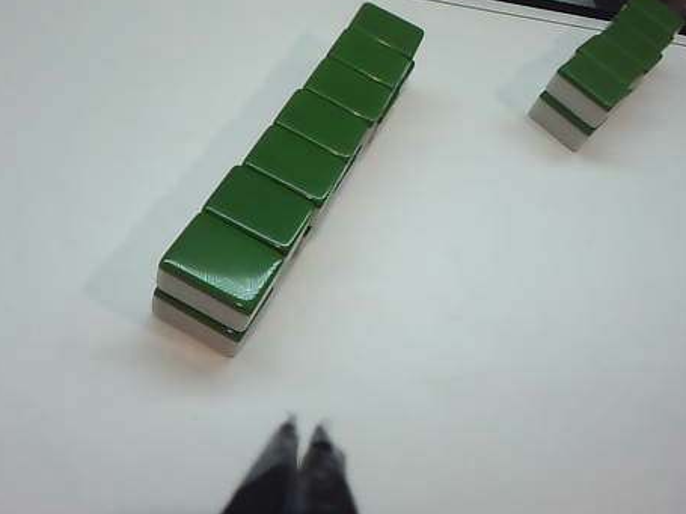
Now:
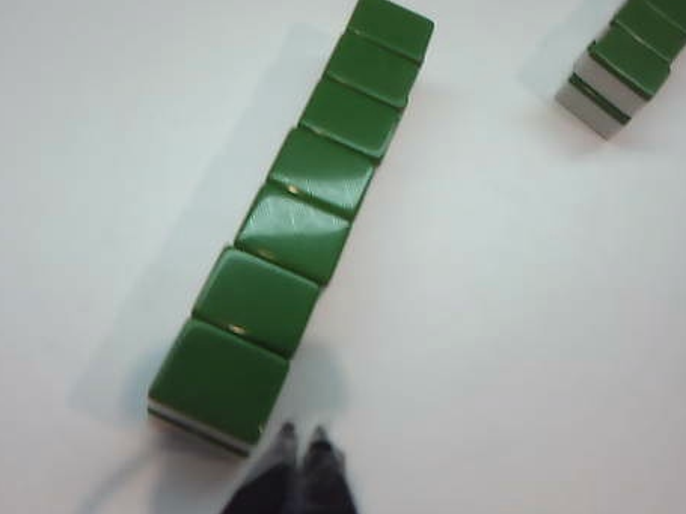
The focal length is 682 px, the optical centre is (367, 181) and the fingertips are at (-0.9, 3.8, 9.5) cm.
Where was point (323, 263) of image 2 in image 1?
[318, 185]
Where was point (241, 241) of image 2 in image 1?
[248, 162]
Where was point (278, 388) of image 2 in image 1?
[273, 272]
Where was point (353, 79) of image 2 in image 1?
[352, 61]
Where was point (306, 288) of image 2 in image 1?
[302, 202]
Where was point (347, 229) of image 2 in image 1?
[340, 168]
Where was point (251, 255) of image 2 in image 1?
[256, 171]
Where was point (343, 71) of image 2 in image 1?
[343, 53]
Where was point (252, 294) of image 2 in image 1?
[254, 200]
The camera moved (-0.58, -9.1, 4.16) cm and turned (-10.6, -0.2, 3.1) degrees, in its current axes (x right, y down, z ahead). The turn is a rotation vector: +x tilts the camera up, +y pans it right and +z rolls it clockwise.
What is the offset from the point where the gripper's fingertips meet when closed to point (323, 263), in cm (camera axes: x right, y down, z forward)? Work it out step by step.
Same point in image 1: (318, 185)
Lens distortion: small
With the camera's turn undone = (318, 185) rotated by (10.6, 0.2, -3.1) degrees = (316, 60)
Disparity in y = 60 - 263 = -203 px
Pixels from centre = 60 - 181 = -121 px
Depth = (focal length * move down - pixels from centre * move ahead) / disparity = (682 * (-9.1) - (-121) * 4.16) / (-203) = (-6206.2 - (-503.36)) / (-203) = -5702.84 / (-203) = 28.1 cm
Right of the camera = (x - centre x) * depth / focal length = (323 - 367) * 28.1 / 682 = -1.8 cm
Down from the camera = (y - centre y) * depth / focal length = (263 - 181) * 28.1 / 682 = 3.4 cm
Offset = (right, down, depth) - fingertips = (-1.8, 3.4, 28.1) - (-0.9, 3.8, 9.5) = (-0.9, -0.4, 18.6) cm
Would the fingertips close on that exact spot? no
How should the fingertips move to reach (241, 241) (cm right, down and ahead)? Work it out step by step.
Same point in image 1: (248, 162)
Lens distortion: small
With the camera's turn undone = (248, 162) rotated by (10.6, 0.2, -3.1) degrees = (244, 40)
Disparity in y = 40 - 241 = -201 px
Pixels from centre = 40 - 181 = -141 px
Depth = (focal length * move down - pixels from centre * move ahead) / disparity = (682 * (-9.1) - (-141) * 4.16) / (-201) = (-6206.2 - (-586.56)) / (-201) = -5619.64 / (-201) = 28.0 cm
Right of the camera = (x - centre x) * depth / focal length = (241 - 367) * 28.0 / 682 = -5.2 cm
Down from the camera = (y - centre y) * depth / focal length = (241 - 181) * 28.0 / 682 = 2.5 cm
Offset = (right, down, depth) - fingertips = (-5.2, 2.5, 28.0) - (-0.9, 3.8, 9.5) = (-4.3, -1.3, 18.5) cm
Would the fingertips close on that exact spot? no
